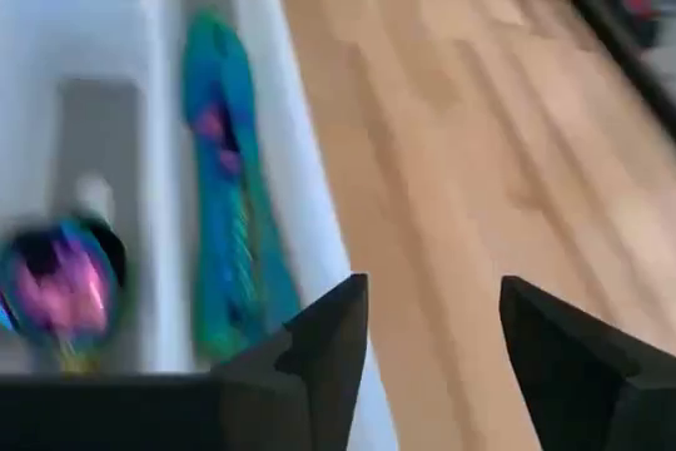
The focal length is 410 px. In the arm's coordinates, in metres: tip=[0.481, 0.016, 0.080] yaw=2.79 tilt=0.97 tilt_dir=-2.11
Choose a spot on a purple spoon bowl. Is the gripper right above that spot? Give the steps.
Purple spoon bowl: pixel (56, 282)
Spot straight below the gripper: (367, 375)
Error right in the picture ≈ -0.115 m
Error up in the picture ≈ 0.015 m
Picture right, in the arm's axes = (cos(yaw), sin(yaw)) = (cos(2.79), sin(2.79)) = (-0.939, 0.344)
Picture up, in the arm's axes = (-sin(yaw), cos(yaw)) = (-0.344, -0.939)
Move = error right × picture right + error up × picture up = -0.115 × (-0.939, 0.344) + 0.015 × (-0.344, -0.939) = (0.103, -0.054) m
Target = tip + move = (0.481, 0.016) + (0.103, -0.054) = (0.584, -0.038) m
Length of the move = √(0.103² + (-0.054)²) = 0.116 m
Lined up (within 0.02 m)? 0.116 ≥ 0.02, so no
